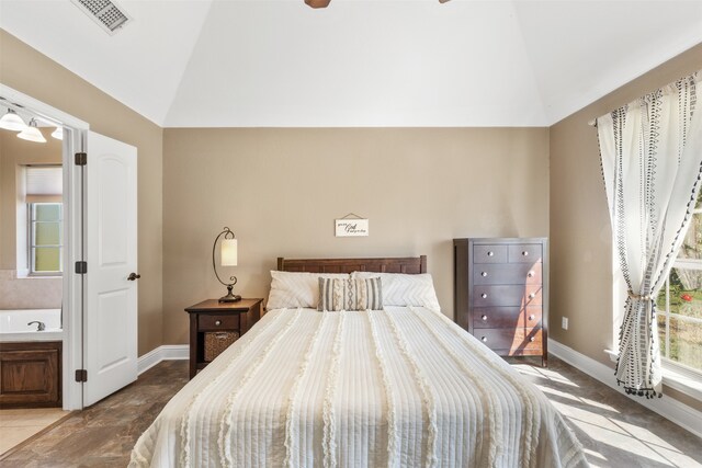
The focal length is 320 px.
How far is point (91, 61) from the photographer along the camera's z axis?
8.01 feet

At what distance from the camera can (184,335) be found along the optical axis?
352cm

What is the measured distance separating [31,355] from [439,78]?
13.8ft

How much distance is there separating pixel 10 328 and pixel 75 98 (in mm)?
2638

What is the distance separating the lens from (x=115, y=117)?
2863 mm

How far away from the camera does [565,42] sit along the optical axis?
2693mm

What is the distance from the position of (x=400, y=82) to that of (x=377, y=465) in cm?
316

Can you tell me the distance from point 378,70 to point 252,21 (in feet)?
3.95

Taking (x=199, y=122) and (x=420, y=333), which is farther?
(x=199, y=122)

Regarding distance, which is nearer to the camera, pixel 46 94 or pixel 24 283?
pixel 46 94

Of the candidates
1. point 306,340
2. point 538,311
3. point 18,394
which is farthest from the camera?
point 538,311

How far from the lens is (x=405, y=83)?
10.6ft

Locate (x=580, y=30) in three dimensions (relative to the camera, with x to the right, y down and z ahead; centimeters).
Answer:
(180, -160, 252)

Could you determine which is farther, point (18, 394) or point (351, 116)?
point (351, 116)

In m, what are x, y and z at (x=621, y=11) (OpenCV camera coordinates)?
(1.87, -1.54, 2.23)

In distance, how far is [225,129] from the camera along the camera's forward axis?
353 centimetres

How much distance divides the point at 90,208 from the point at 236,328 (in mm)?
1496

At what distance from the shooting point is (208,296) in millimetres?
3539

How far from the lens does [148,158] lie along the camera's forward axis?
10.9ft

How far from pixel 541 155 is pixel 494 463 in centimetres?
341

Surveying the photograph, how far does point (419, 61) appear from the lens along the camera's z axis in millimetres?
3092

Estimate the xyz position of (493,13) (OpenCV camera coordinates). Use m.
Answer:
(1.24, -1.92, 2.81)

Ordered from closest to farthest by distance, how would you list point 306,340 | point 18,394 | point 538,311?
point 306,340 < point 18,394 < point 538,311
